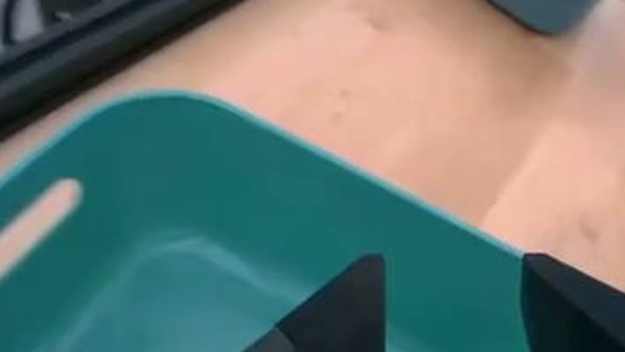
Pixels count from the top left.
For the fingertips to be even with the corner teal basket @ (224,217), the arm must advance 77 millimetres.
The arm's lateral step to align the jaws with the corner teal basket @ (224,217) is 68 millimetres to the left.
